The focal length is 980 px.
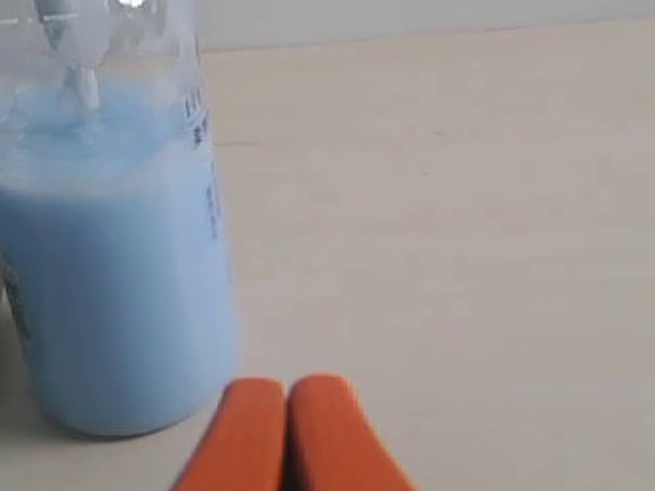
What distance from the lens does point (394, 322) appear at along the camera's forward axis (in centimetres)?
42.9

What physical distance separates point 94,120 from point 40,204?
0.114ft

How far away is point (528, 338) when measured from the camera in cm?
41.6

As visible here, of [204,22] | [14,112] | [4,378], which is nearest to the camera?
[14,112]

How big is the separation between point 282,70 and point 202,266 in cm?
30.7

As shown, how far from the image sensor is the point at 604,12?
67.0cm

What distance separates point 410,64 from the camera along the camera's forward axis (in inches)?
25.07

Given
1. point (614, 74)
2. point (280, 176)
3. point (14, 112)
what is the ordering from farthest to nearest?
point (614, 74)
point (280, 176)
point (14, 112)

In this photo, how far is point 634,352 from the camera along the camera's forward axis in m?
0.407

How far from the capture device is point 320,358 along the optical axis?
413 millimetres

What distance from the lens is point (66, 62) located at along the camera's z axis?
30.2 centimetres

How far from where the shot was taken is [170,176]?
1.084 feet

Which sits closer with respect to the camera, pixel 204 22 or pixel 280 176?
pixel 280 176

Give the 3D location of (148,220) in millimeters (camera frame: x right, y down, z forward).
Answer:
(-61, -8, 330)

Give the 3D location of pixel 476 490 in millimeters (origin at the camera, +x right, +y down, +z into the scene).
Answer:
(52, 85, 356)

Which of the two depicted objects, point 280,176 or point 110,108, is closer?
point 110,108

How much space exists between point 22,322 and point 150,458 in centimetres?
7.0

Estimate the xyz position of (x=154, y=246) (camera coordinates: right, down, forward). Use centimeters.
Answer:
(-6.0, 0.0, 33.7)

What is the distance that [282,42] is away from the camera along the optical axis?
675mm

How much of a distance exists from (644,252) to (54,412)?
0.881 ft

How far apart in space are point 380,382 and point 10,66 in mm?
191

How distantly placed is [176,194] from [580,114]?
312 millimetres
